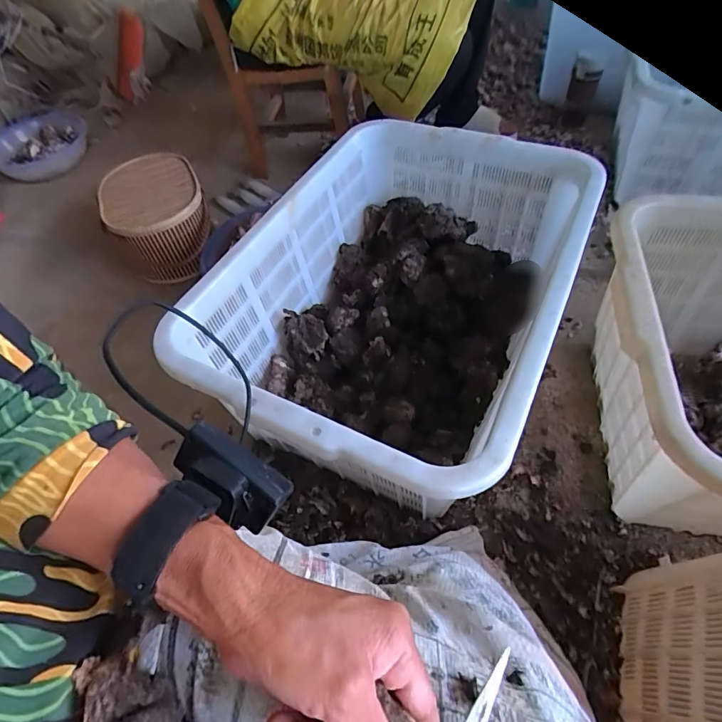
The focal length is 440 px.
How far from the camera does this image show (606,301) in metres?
0.77

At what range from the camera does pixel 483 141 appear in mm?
740

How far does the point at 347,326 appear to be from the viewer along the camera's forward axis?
778 millimetres

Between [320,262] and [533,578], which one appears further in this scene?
[320,262]

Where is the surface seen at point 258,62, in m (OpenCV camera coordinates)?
(-0.222, -0.644, 0.953)

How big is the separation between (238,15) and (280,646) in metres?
1.04

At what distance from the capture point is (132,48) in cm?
150.5

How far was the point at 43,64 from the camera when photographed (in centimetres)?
157.2

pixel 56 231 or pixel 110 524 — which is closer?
pixel 110 524

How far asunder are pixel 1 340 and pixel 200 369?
296 millimetres

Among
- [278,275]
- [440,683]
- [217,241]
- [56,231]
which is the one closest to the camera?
[440,683]

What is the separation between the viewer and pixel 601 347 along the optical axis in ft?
2.47

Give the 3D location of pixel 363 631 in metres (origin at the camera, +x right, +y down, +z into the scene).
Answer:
(0.001, 0.125, 0.205)

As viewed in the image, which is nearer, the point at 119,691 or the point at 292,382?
the point at 119,691

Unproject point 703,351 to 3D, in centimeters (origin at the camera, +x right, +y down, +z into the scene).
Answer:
(61.4, -1.7, 79.4)

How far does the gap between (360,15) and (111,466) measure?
89.3 centimetres

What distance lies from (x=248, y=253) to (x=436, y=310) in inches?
12.84

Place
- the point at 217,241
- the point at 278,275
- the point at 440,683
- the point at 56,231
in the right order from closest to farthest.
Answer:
1. the point at 440,683
2. the point at 278,275
3. the point at 217,241
4. the point at 56,231

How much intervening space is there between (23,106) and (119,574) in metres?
1.91

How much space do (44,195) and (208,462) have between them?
1.41 metres

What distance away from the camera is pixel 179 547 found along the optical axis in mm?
212

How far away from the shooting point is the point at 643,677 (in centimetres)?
48.0

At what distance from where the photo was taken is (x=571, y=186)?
74.6 centimetres
